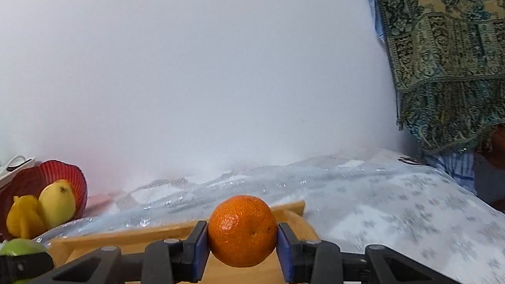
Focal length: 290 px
Please compare the small orange at (243, 224) and the patterned cloth at (456, 4) and say which is nearer to the camera.
Answer:
The small orange
teleop here, will the small orange at (243, 224) fit between the pads at 3 inches open? Reply YES or NO.
Answer:
YES
